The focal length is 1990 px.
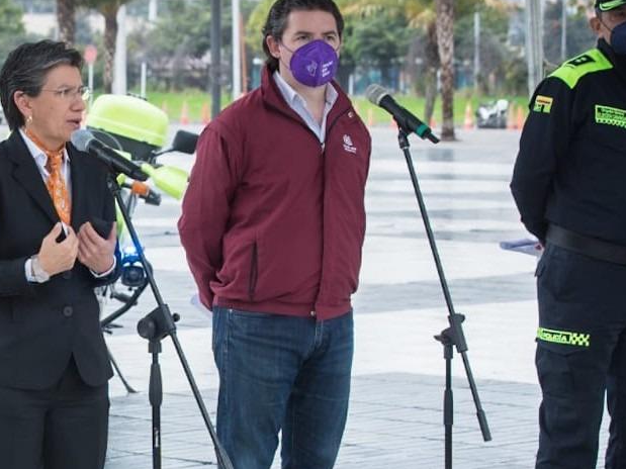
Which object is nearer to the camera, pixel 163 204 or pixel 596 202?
pixel 596 202

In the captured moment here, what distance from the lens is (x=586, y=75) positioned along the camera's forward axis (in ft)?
20.4

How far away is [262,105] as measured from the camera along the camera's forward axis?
18.3 feet

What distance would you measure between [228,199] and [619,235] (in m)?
1.32

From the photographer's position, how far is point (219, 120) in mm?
5586

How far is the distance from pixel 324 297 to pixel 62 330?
93 cm

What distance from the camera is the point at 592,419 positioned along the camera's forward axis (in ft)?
20.4

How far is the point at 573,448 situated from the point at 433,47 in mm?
49572

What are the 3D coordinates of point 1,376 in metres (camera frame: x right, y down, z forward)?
(-0.76, 0.35, 4.82)

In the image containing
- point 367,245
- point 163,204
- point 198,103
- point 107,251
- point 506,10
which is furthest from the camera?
point 198,103

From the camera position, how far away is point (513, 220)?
2122 cm

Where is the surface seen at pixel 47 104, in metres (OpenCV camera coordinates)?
(-0.66, -0.32, 4.90)

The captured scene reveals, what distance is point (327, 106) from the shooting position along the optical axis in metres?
5.67

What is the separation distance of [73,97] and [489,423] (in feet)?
15.1

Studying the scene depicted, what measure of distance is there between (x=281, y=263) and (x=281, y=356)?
261 mm

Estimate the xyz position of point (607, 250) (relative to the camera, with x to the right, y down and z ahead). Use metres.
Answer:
(0.91, 0.05, 6.19)

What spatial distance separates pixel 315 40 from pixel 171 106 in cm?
6483

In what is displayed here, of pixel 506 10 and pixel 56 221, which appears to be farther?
pixel 506 10

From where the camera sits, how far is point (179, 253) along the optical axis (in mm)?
17421

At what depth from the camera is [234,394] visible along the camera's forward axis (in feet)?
18.3

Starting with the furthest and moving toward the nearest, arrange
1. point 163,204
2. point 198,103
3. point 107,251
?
1. point 198,103
2. point 163,204
3. point 107,251

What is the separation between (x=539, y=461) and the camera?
20.8 feet

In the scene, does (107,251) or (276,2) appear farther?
(276,2)
